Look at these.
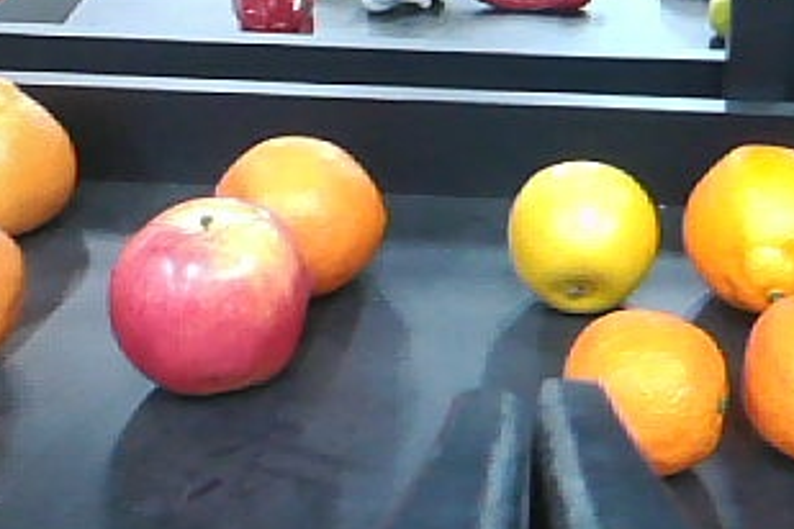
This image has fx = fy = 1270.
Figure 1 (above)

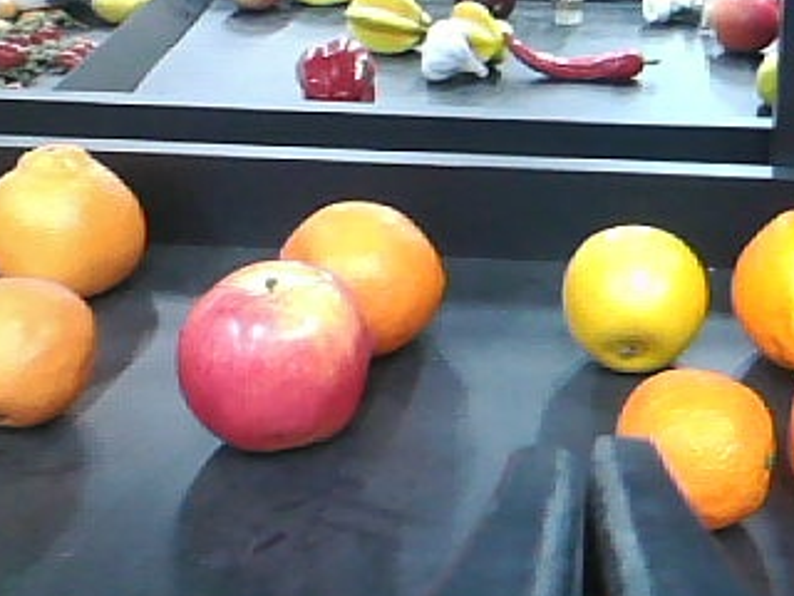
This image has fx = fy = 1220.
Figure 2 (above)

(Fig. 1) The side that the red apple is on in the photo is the left.
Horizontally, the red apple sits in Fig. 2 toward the left.
